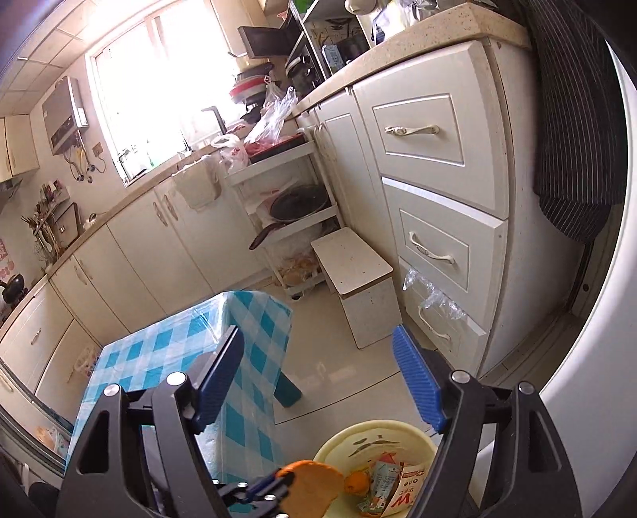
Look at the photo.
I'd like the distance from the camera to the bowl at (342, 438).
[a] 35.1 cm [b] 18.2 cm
a
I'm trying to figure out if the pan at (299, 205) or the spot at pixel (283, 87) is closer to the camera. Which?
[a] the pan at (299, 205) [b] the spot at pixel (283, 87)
a
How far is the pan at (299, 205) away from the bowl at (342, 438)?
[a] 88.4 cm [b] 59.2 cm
a
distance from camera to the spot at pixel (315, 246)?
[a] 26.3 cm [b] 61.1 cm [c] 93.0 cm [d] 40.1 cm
c
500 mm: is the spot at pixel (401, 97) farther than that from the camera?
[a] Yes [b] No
b
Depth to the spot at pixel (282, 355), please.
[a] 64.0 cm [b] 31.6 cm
a
